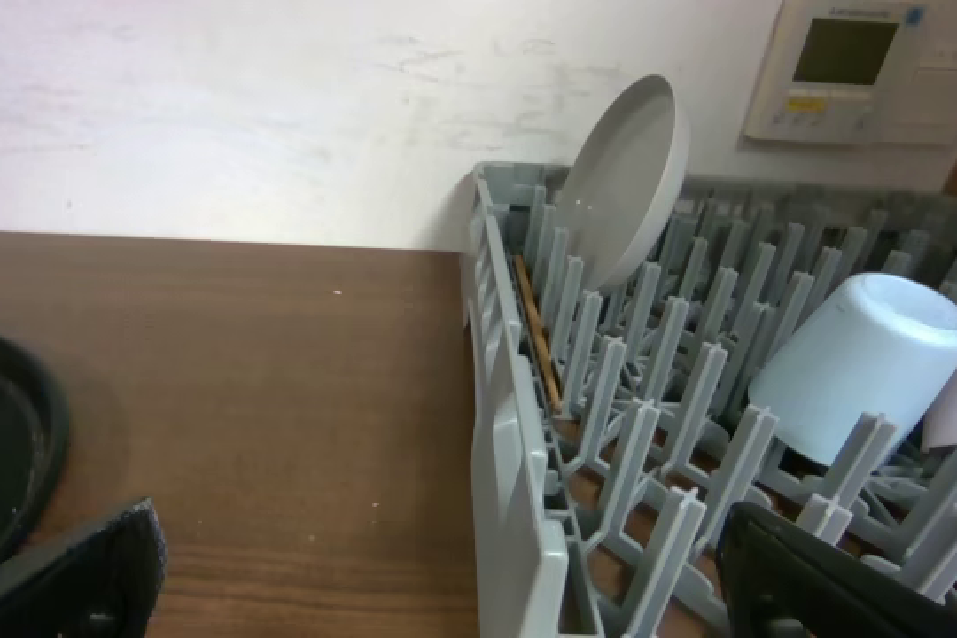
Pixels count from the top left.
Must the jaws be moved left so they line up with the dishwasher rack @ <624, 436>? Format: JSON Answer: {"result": false}
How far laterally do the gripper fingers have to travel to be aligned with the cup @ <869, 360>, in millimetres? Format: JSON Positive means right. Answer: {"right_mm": 205}
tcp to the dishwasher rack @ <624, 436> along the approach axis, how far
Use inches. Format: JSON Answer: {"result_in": 5.7}
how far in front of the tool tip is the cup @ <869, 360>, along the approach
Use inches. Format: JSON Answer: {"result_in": 6.5}
